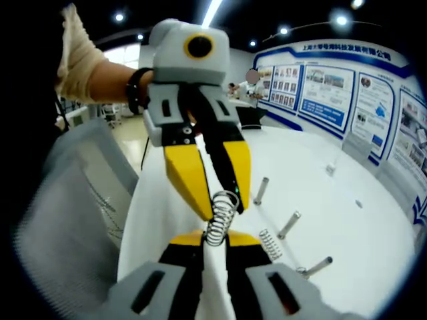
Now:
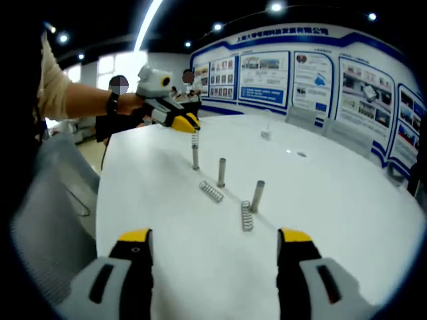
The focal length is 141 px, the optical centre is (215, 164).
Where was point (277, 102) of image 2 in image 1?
[337, 124]
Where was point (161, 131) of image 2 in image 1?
hidden
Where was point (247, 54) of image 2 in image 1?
[312, 65]
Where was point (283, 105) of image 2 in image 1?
[341, 128]
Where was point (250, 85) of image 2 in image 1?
[312, 99]
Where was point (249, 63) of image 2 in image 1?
[314, 75]
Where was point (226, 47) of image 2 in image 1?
[291, 53]
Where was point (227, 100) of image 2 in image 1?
[286, 109]
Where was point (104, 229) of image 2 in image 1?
[130, 257]
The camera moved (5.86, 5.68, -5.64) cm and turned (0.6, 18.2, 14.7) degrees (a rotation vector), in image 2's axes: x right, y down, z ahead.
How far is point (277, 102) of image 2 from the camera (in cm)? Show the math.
Match in image 1: (337, 124)
Lens distortion: too large to triangulate
Estimated depth ≈ 207.4 cm
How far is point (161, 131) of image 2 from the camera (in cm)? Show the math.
Match in image 1: hidden, so can't triangulate
Estimated depth ≈ 60.3 cm
